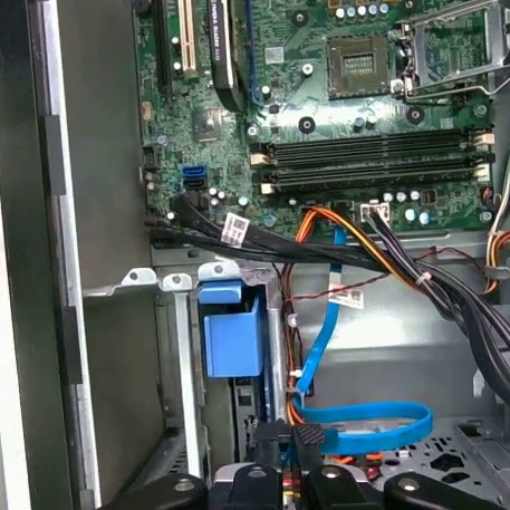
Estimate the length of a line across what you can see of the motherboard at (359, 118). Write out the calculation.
Physical size ≈ 24.7 cm
Endpoints: (141, 118), (491, 118)
Size in the image = 491 - 141 = 350 px
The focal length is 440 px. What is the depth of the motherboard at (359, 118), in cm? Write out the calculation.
Distance from the camera = focal length × physical size / size in the image = 440 × 24.7 / 350 = 31.1 cm
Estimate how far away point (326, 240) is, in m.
0.310
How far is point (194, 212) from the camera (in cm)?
26.5
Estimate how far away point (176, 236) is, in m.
0.279
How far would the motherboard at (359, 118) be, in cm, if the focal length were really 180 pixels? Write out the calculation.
Distance from the camera = focal length × physical size / size in the image = 180 × 24.7 / 350 = 12.7 cm
